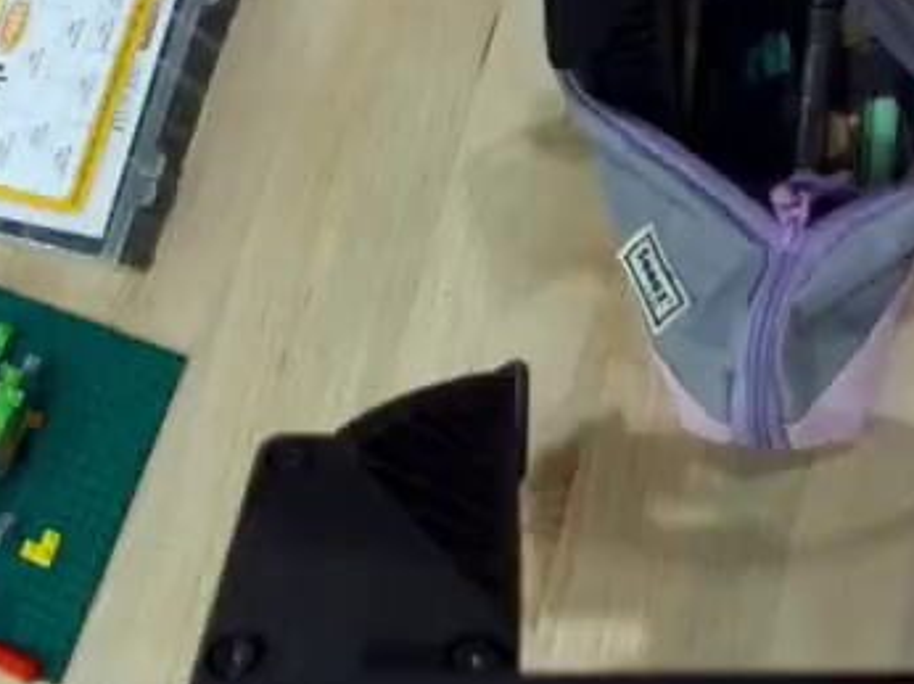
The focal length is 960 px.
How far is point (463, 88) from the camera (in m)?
0.451
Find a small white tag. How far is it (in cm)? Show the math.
Location: (656, 283)
Edges: (632, 236), (674, 321)
Apparent span = √((674 - 632)² + (321 - 236)²) = 95 px
Actual span ≈ 3.8 cm
Depth = focal length · actual span / apparent span = 960 · 3.8 / 95 = 38.4 cm
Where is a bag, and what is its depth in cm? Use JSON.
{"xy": [767, 283], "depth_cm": 31.7}
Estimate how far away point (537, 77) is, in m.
0.443
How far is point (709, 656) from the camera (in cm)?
38.1
